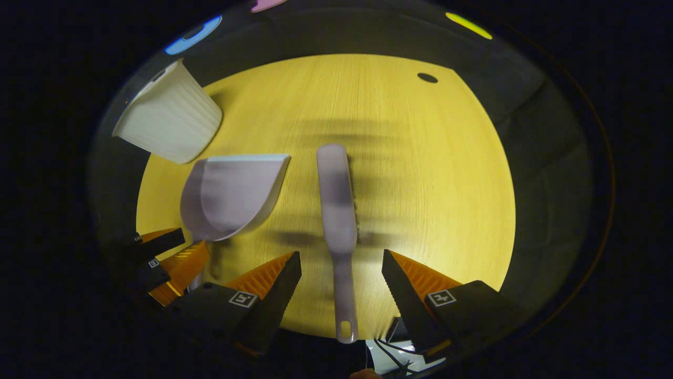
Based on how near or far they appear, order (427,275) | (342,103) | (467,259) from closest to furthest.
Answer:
(427,275)
(467,259)
(342,103)

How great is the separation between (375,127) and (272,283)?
0.249 meters

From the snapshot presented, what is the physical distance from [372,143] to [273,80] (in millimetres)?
309

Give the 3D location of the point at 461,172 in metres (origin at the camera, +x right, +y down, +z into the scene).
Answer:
(0.185, -0.036, 0.201)

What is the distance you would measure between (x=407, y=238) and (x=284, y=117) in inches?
11.43

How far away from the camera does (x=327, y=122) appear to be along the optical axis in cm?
24.4

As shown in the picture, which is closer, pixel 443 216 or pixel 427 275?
pixel 427 275

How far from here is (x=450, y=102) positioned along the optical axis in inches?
8.99

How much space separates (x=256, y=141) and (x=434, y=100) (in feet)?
1.093

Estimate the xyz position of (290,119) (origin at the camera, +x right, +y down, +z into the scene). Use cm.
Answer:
(-8.0, -14.4, 25.4)

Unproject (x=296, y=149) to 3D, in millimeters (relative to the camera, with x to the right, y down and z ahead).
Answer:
(-61, -75, 239)

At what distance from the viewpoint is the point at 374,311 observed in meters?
0.174

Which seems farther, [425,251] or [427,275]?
[425,251]

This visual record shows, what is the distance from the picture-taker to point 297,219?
0.705 feet

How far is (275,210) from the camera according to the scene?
0.221 m

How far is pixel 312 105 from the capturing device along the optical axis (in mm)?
258

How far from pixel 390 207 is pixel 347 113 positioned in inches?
7.05

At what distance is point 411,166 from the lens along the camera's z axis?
211mm

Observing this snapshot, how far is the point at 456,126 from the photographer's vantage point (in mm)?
216

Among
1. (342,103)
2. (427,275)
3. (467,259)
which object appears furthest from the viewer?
(342,103)

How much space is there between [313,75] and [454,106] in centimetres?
30.3

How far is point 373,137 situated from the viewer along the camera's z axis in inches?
8.96
